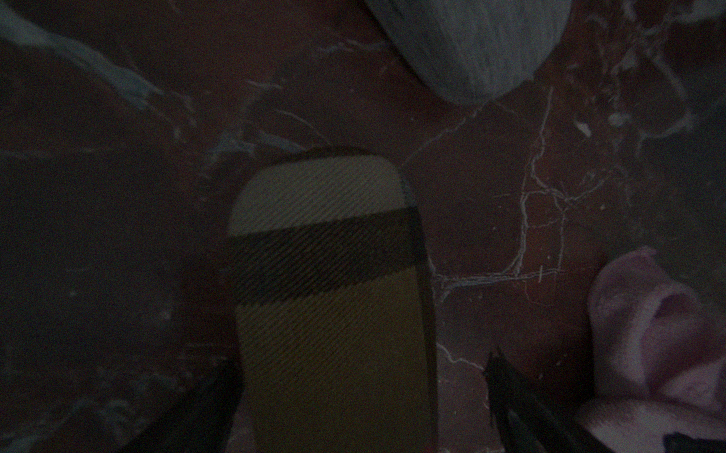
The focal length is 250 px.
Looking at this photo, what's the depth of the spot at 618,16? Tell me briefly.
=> Roughly 14.1 cm from the viewpoint.
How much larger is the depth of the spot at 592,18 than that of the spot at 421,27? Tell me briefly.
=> My estimate is 5.5 cm.
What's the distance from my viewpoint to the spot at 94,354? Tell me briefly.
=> That's 8.4 cm.
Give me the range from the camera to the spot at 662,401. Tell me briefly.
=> About 13.0 cm.
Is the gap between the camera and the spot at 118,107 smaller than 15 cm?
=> Yes
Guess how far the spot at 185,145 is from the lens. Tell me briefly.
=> Looks like 8.6 cm.
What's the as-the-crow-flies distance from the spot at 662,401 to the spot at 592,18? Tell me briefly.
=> It's about 19.1 cm.
